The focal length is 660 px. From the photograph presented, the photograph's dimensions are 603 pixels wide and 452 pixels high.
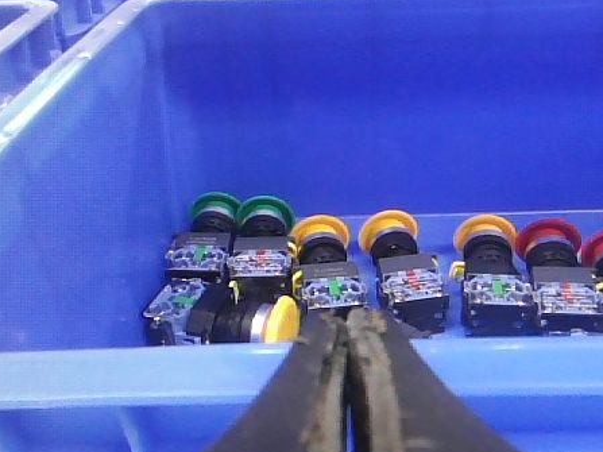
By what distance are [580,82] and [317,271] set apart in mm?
211

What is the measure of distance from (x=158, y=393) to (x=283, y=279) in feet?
0.82

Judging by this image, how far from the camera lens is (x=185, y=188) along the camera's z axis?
17.53 inches

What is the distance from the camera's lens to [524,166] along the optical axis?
0.45m

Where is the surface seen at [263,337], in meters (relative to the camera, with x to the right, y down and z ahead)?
(-0.019, 0.057, 0.344)

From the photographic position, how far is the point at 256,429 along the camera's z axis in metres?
0.08

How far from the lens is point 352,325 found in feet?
0.39

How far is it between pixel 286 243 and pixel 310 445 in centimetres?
32.8

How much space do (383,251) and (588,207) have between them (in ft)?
0.55

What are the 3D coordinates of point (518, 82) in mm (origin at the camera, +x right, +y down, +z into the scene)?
(141, -93, 419)

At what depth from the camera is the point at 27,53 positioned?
369 millimetres

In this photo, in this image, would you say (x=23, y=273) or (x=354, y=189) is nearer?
(x=23, y=273)

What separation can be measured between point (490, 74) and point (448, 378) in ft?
1.05

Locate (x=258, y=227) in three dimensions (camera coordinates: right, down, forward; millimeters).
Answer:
(-27, 1, 422)

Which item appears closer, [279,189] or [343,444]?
[343,444]

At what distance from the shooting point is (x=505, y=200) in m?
0.47

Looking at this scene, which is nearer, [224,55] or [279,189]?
[224,55]

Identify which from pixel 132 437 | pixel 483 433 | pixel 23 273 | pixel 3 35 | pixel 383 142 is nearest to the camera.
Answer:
pixel 483 433

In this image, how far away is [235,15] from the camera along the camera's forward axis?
40.4 cm

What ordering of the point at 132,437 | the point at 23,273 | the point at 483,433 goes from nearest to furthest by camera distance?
the point at 483,433 → the point at 132,437 → the point at 23,273

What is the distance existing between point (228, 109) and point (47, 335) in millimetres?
217

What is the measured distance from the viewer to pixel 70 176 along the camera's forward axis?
28.6cm

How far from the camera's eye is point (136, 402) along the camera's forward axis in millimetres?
137
